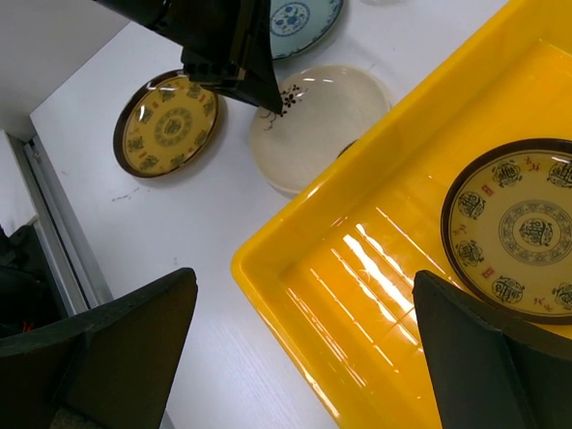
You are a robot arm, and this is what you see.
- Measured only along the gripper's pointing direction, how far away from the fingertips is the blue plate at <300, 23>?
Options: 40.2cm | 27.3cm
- 40.2cm
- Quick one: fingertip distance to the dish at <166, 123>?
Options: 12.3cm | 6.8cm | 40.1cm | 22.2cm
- 40.1cm
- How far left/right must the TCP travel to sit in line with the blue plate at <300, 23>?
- left 1.9cm
